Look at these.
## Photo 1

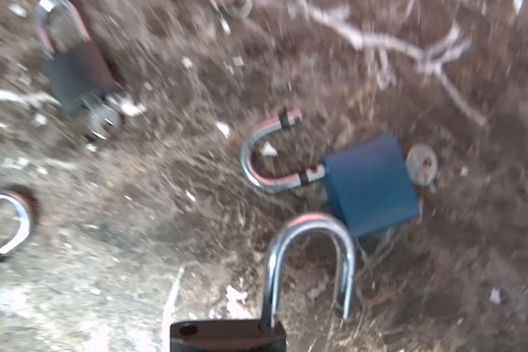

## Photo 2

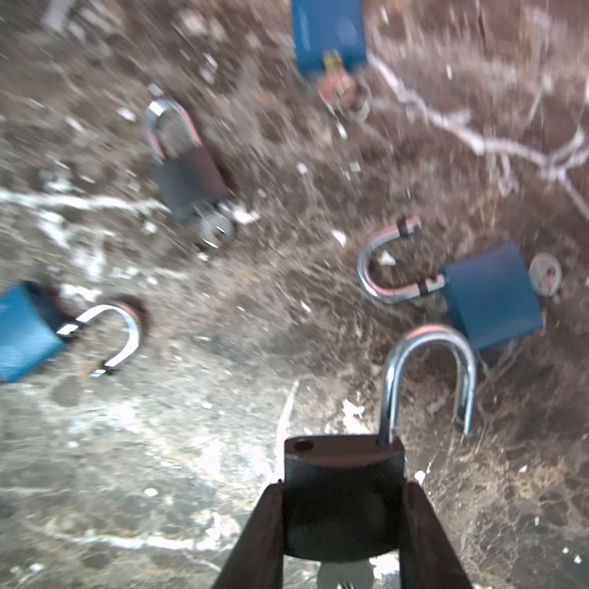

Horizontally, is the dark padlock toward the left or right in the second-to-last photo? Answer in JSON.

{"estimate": "left"}

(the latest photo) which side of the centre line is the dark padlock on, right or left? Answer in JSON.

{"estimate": "left"}

